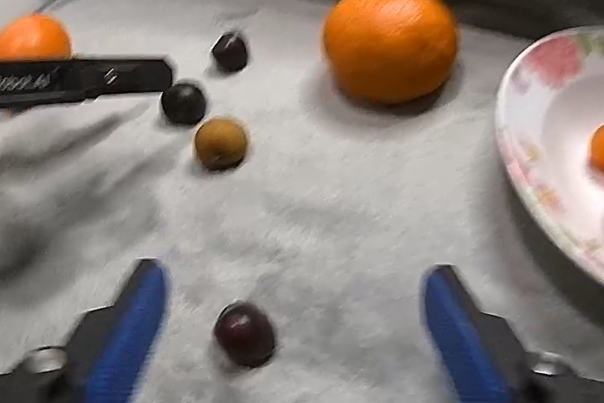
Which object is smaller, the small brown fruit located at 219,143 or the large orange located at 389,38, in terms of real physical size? The small brown fruit.
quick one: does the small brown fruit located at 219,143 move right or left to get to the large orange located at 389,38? Right.
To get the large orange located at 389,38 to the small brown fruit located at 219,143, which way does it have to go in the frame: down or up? Down.
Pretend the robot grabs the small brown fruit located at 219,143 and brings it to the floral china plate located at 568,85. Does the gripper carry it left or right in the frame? Right.
